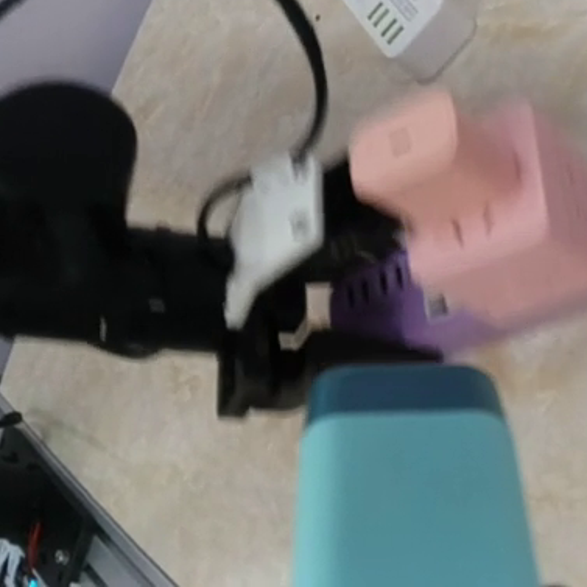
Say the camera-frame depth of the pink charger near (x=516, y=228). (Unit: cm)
about 26.8 cm
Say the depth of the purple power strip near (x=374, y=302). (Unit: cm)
about 38.5 cm
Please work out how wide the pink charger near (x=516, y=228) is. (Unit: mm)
about 73 mm
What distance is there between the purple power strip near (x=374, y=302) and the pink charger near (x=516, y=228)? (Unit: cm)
about 13.4 cm
